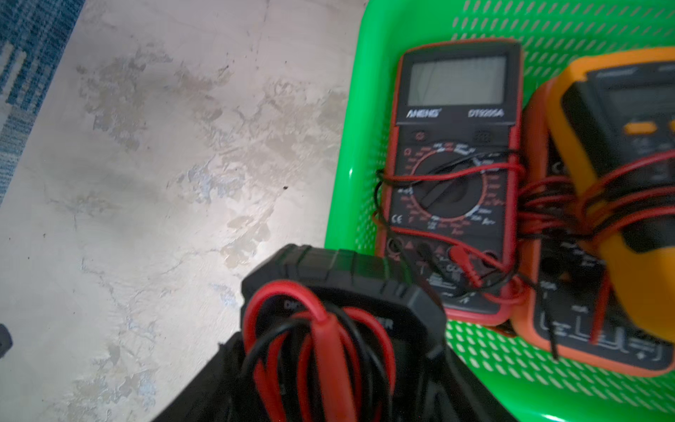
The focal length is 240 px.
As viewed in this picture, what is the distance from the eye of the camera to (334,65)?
0.887 ft

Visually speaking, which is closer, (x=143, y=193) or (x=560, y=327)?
(x=560, y=327)

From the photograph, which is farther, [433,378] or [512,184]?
[512,184]

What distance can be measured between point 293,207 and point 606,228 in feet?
0.742

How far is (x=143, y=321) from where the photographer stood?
0.837 ft

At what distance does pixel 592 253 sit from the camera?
14.4cm

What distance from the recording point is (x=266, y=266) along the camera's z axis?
77mm

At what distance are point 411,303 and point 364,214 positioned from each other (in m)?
0.093

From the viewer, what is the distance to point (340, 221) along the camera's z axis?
0.480ft

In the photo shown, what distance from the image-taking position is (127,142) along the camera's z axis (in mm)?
282

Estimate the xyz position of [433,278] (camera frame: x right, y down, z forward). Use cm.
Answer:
(6.2, 4.1, 15.5)

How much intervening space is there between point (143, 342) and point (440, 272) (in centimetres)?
30.6

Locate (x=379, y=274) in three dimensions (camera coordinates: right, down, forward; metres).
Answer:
(0.014, 0.019, 0.077)

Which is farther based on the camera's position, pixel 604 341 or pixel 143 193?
pixel 143 193

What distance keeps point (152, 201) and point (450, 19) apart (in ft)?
1.112

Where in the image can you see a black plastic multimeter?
(343, 290)

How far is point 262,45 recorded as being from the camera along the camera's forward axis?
0.914 ft

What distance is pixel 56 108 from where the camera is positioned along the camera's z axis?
29.8 cm
